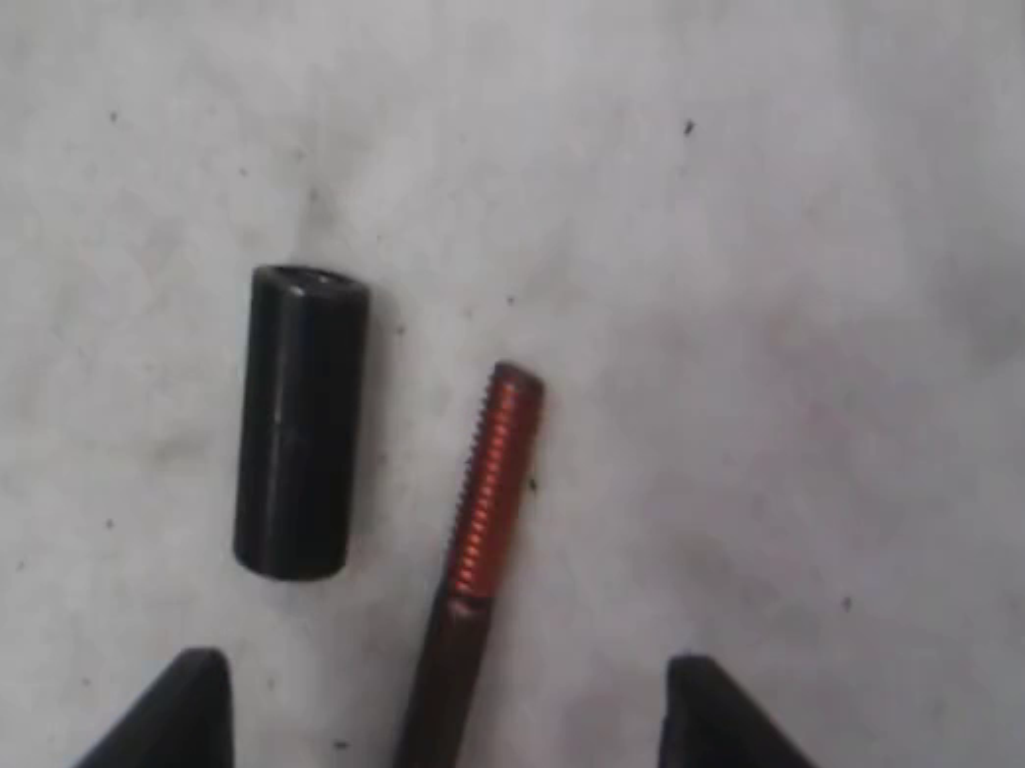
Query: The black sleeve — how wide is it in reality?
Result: 0.6 inches
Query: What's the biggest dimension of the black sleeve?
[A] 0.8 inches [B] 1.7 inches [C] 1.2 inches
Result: B
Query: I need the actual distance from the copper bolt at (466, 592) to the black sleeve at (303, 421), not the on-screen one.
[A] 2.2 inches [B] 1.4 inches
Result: B
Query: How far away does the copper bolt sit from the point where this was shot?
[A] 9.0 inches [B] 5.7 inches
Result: B
